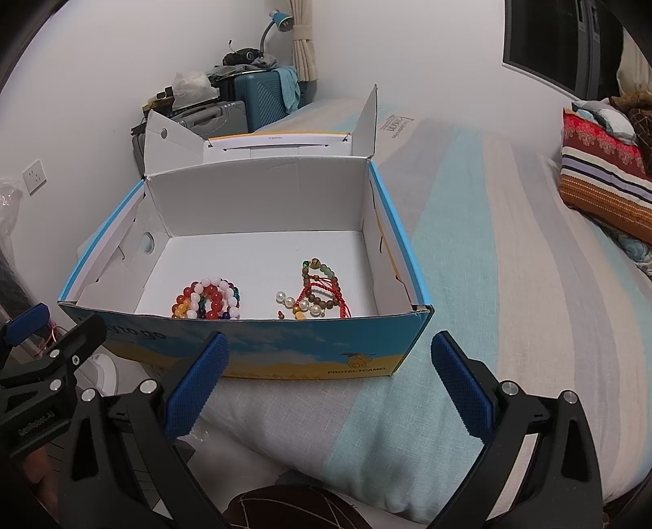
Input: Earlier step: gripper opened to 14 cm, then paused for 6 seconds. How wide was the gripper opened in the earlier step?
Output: 14 cm
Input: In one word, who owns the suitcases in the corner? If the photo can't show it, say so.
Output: Unknown
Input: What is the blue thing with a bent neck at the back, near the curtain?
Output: It looks like a desk lamp.
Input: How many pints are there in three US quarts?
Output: There are six pints in three US quarts.
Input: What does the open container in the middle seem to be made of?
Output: Cardboard
Input: How much farther from the camera is the striped bed near (489,252) than the open box near (245,338)?
Output: 207mm
